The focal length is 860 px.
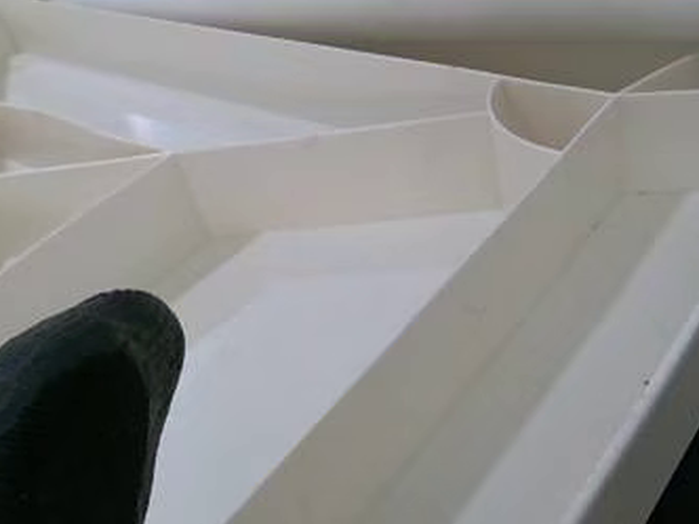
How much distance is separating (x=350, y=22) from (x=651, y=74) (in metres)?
0.12

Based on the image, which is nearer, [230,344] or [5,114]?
[230,344]

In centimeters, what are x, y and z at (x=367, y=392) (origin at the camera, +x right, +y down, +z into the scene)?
(0.4, 2.7, 18.1)

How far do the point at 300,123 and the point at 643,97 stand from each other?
137 millimetres

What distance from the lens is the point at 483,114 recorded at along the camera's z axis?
24.5 cm

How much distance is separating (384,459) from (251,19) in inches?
8.78

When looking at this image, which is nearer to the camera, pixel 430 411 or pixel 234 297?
pixel 430 411

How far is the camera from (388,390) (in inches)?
7.25

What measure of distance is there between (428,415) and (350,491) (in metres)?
0.03

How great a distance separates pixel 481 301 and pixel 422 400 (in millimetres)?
30

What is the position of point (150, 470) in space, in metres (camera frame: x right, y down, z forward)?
(-0.022, 0.023, 0.096)

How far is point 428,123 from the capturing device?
0.25 meters

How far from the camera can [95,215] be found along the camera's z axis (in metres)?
0.27

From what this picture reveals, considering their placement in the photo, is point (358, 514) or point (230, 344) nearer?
point (358, 514)

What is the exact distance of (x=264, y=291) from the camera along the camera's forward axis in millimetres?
265

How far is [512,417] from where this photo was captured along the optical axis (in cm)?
19.2

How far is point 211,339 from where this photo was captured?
0.25 meters

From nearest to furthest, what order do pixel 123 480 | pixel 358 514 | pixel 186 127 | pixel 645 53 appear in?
pixel 123 480, pixel 358 514, pixel 645 53, pixel 186 127

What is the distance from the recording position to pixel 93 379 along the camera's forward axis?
0.264 ft

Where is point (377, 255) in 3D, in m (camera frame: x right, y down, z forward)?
(0.009, -0.002, 0.261)

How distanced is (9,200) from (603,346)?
20.4 centimetres

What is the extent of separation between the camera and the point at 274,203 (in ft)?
0.92

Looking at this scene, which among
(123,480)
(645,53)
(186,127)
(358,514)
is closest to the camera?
(123,480)
